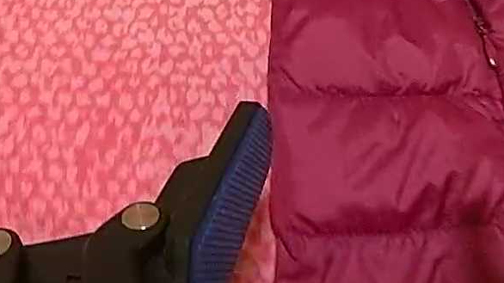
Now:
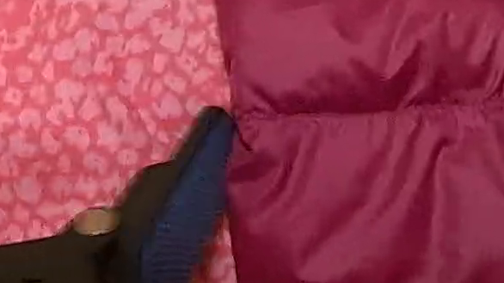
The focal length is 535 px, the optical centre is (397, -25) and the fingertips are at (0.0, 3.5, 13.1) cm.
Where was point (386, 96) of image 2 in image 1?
[400, 223]
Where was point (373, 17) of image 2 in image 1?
[393, 160]
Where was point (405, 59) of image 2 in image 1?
[416, 196]
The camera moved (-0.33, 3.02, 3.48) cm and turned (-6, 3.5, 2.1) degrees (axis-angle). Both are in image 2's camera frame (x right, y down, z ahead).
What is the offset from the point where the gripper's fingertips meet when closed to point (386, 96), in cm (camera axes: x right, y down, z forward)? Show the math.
In image 1: (400, 223)
Lens distortion: too large to triangulate
Depth ≈ 11.6 cm
Right of the camera = (x − centre x) × depth / focal length = (386 − 397) × 11.6 / 535 = -0.2 cm
Down from the camera = (y − centre y) × depth / focal length = (96 − (-25)) × 11.6 / 535 = 2.6 cm
Offset = (right, down, depth) − fingertips = (-0.2, 2.6, 11.6) − (0.0, 3.5, 13.1) = (-0.2, -0.9, -1.5) cm
Would the fingertips close on that exact spot? maybe
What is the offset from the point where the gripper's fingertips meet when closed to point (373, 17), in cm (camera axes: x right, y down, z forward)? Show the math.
In image 1: (393, 160)
Lens distortion: too large to triangulate
Depth ≈ 12.3 cm
Right of the camera = (x − centre x) × depth / focal length = (373 − 397) × 12.3 / 535 = -0.6 cm
Down from the camera = (y − centre y) × depth / focal length = (17 − (-25)) × 12.3 / 535 = 1.0 cm
Offset = (right, down, depth) − fingertips = (-0.6, 1.0, 12.3) − (0.0, 3.5, 13.1) = (-0.6, -2.5, -0.8) cm
Would the fingertips close on that exact spot? no
